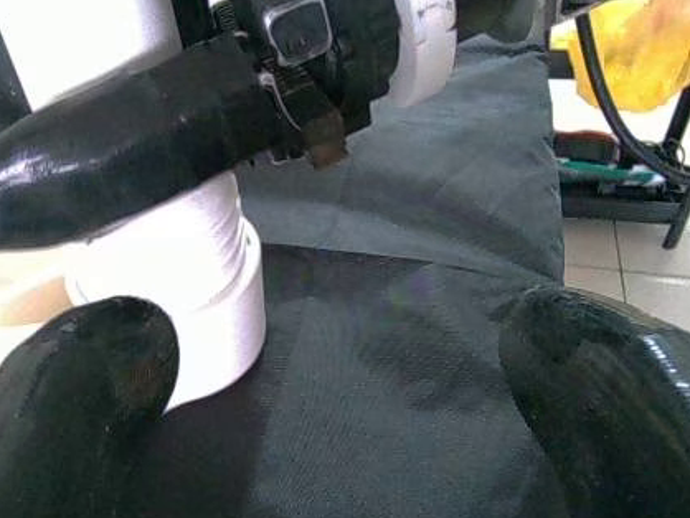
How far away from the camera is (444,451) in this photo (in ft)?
0.600

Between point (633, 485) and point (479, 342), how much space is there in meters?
0.147

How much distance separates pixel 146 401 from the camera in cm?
8.5

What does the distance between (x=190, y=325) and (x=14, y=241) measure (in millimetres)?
73

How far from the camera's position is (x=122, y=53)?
12.4cm

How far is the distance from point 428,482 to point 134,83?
122 mm

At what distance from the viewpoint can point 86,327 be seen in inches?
3.08

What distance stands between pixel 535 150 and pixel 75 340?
255 mm

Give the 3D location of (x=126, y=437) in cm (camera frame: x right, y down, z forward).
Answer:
(-2.6, 2.1, 7.7)

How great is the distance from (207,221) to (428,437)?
85 millimetres

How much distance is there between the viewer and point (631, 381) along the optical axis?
0.073 m

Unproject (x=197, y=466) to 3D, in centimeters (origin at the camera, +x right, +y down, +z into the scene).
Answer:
(-4.1, 5.7, 17.9)

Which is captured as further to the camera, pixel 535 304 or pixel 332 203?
pixel 332 203

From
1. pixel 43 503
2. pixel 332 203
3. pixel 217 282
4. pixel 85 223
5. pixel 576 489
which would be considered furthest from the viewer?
pixel 332 203

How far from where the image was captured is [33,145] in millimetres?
113

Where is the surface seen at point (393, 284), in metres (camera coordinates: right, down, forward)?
(0.016, 0.009, 0.236)

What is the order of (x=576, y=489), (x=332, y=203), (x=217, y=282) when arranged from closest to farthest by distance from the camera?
(x=576, y=489)
(x=217, y=282)
(x=332, y=203)

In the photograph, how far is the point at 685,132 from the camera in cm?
101.2

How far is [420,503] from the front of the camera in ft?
0.560

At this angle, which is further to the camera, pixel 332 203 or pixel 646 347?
pixel 332 203

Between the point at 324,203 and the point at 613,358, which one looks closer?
the point at 613,358

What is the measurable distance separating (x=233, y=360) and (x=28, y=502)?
0.142m

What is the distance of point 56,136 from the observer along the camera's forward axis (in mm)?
114
